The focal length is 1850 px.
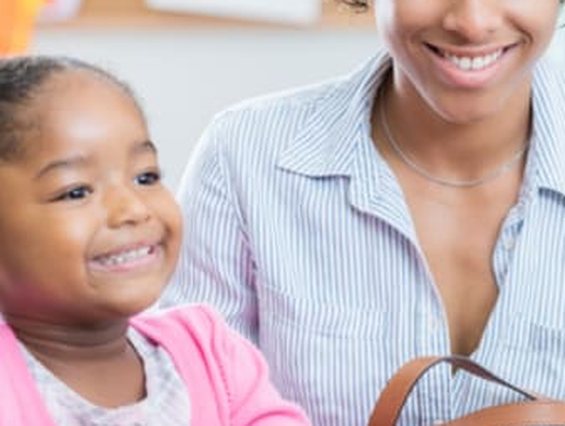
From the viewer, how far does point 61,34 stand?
3804 millimetres

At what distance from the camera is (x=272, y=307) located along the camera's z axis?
1673 mm

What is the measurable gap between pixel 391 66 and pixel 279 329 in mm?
280

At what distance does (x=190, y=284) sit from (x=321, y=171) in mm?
157

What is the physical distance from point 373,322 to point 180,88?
2301 mm

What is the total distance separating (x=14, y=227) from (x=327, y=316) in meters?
0.46

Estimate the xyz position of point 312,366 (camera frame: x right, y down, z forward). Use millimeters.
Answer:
(27, 135, 1643)

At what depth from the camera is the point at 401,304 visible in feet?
5.39

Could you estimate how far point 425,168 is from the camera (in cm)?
169

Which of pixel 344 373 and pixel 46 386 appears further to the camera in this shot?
pixel 344 373

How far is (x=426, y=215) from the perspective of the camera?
1.68 metres

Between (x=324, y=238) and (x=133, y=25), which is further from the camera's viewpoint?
(x=133, y=25)

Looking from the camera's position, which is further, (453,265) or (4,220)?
(453,265)

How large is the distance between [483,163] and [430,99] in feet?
0.28

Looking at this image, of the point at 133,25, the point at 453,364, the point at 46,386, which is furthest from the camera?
the point at 133,25

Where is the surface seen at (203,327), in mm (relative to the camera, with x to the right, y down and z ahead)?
(-57, 83, 1349)

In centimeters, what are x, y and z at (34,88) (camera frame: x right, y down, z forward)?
(-17, -9, 129)

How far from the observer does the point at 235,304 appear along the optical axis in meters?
1.69

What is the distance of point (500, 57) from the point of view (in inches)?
63.3

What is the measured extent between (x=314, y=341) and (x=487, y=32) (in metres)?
0.31

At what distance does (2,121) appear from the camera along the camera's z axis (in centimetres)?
128

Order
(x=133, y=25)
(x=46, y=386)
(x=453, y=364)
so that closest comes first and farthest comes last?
(x=46, y=386) < (x=453, y=364) < (x=133, y=25)

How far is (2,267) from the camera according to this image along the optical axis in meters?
1.27
